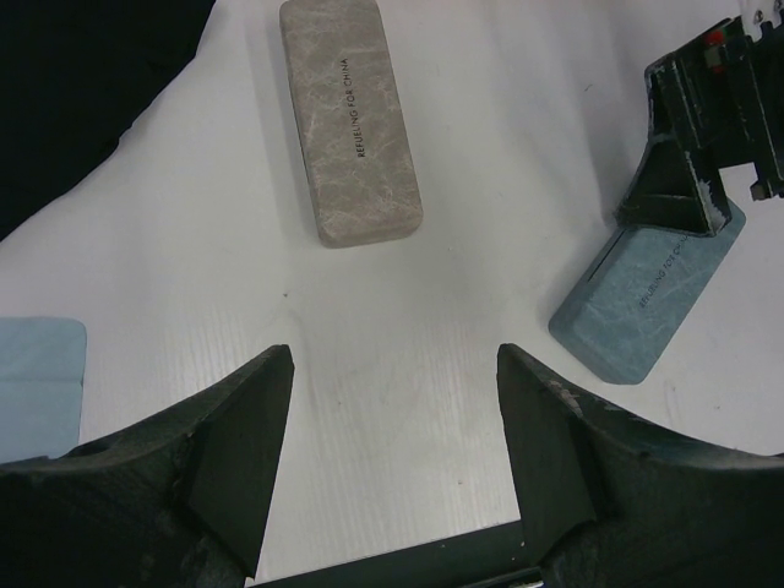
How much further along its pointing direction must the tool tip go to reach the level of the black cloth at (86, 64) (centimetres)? Approx. 20.3 cm.
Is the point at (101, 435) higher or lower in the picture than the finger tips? Lower.
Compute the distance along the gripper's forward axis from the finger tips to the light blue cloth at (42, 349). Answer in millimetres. Approx. 75 mm.
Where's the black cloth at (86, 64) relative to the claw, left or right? Left.
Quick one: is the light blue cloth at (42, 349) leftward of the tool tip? Yes.
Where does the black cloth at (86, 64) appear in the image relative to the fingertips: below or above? Above.
